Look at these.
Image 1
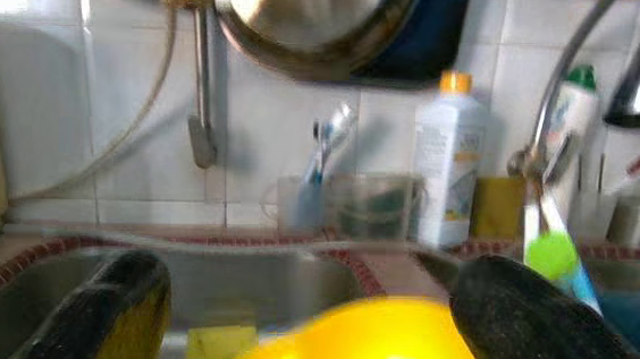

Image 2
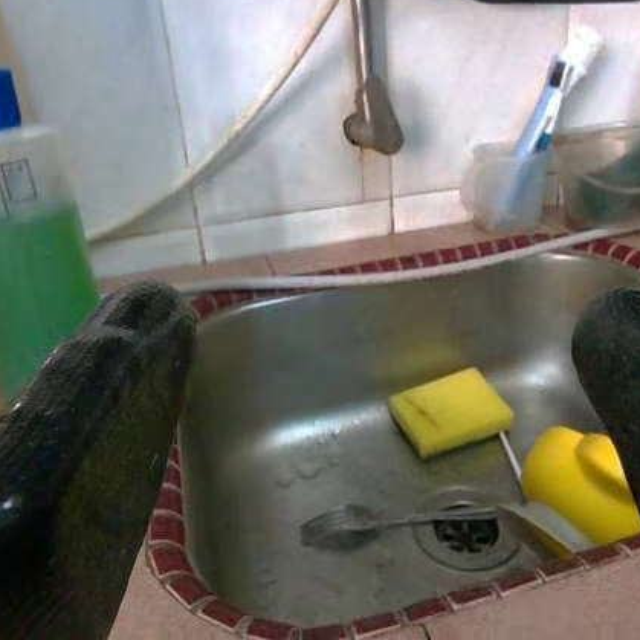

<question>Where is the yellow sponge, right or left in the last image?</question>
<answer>right</answer>
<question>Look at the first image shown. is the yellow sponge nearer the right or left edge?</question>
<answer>left</answer>
